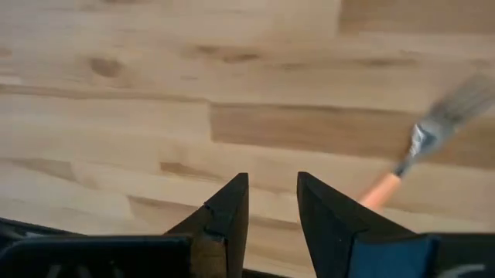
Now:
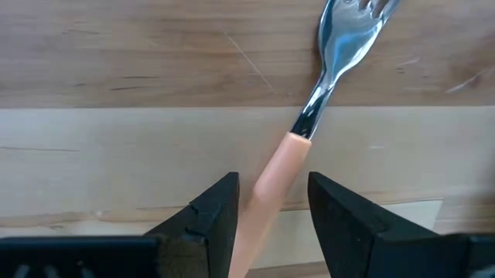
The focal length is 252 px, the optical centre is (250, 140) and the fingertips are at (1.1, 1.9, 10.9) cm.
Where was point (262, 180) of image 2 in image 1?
[371, 193]
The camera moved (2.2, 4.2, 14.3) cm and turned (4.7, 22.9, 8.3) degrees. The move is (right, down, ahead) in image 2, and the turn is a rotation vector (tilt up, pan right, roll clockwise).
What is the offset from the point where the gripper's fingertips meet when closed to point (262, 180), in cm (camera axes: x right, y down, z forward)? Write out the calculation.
In image 1: (371, 193)
Lens distortion: small
Without the rotation = (371, 193) rotated by (-4.7, -22.9, -8.3) degrees = (270, 199)
Disparity in y = 199 - 180 = 19 px
Pixels from centre = 199 - 140 = 59 px
Depth = (focal length * move down - pixels from centre * move ahead) / disparity = (252 * 4.2 - 59 * 14.3) / 19 = (1058.4 - 843.7) / 19 = 214.7 / 19 = 11.3 cm
Right of the camera = (x - centre x) * depth / focal length = (262 - 250) * 11.3 / 252 = 0.5 cm
Down from the camera = (y - centre y) * depth / focal length = (180 - 140) * 11.3 / 252 = 1.8 cm
From the fingertips = (right, down, depth) - fingertips = (0.5, 1.8, 11.3) - (1.1, 1.9, 10.9) = (-0.6, -0.1, 0.4) cm
If I closed now, would that point be between the fingertips? yes
